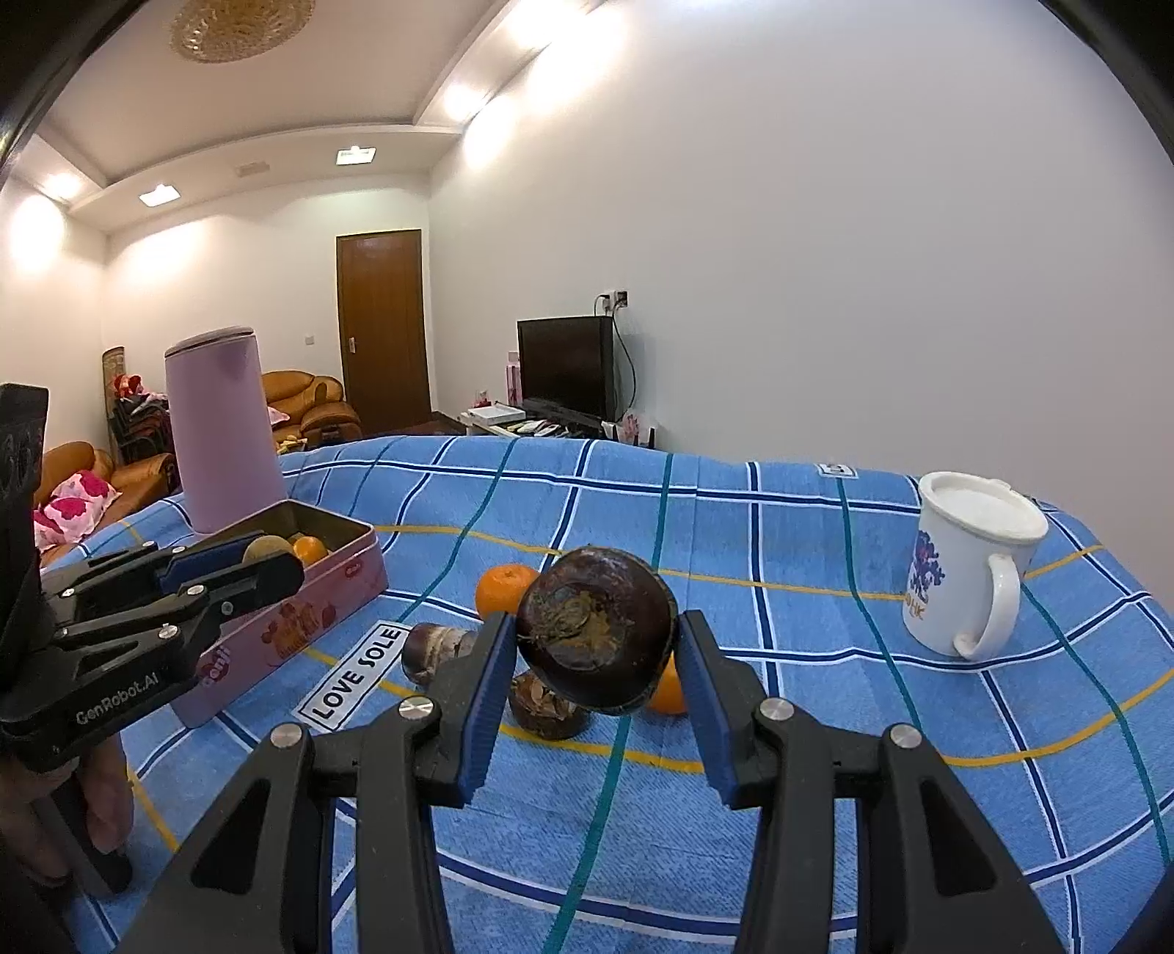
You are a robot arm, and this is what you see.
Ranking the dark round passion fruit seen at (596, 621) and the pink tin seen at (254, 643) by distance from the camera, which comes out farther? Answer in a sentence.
Of the dark round passion fruit seen at (596, 621) and the pink tin seen at (254, 643), the one farther from the camera is the pink tin.
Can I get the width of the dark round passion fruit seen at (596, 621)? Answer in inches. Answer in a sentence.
The width across the dark round passion fruit seen at (596, 621) works out to 1.6 inches.
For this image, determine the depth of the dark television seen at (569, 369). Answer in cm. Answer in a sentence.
The dark television seen at (569, 369) is at a depth of 199.1 centimeters.
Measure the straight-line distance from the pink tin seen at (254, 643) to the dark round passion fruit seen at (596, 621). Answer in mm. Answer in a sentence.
Between the pink tin seen at (254, 643) and the dark round passion fruit seen at (596, 621), the distance is 231 millimeters.
